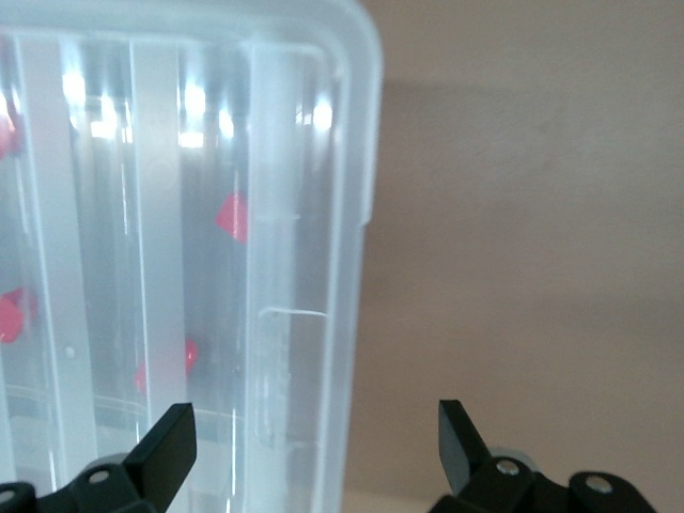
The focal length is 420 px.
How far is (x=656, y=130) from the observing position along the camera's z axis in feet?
1.093

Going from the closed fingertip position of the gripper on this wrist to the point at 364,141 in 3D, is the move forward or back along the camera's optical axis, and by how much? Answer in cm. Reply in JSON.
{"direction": "forward", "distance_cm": 2.0}

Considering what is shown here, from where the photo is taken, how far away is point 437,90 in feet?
1.132

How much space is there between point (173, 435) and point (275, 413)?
0.215 m

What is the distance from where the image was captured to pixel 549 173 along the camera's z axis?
0.350 metres

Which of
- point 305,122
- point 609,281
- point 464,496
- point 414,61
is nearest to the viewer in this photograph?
point 464,496

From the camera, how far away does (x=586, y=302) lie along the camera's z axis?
371mm

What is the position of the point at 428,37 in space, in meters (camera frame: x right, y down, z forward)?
(0.068, -0.181, 0.337)

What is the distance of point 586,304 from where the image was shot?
1.217ft

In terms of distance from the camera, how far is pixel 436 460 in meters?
0.423

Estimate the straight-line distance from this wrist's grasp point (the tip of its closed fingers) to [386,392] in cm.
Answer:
26.5

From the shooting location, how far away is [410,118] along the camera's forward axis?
0.352 metres

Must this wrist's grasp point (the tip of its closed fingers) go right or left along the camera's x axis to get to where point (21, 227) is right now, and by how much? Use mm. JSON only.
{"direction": "left", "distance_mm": 257}

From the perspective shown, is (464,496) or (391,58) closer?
(464,496)

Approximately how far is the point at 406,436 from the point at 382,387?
0.198 ft

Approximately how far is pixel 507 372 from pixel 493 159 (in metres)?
0.200

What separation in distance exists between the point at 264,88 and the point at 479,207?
21.9cm

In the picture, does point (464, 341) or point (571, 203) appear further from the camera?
point (464, 341)

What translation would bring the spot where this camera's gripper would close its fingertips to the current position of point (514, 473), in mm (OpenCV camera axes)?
(53, -7, -63)

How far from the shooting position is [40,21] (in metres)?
0.285

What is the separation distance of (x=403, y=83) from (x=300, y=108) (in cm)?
16.2

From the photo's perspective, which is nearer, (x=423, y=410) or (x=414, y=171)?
(x=414, y=171)

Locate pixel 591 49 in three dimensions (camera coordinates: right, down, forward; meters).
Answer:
(0.196, -0.166, 0.326)

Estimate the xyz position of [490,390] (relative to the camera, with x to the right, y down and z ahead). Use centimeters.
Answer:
(14.1, 12.9, 40.0)

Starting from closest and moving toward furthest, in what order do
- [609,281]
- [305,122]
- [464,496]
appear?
[464,496] → [305,122] → [609,281]

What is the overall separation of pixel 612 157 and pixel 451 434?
317 mm

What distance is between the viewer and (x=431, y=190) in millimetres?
364
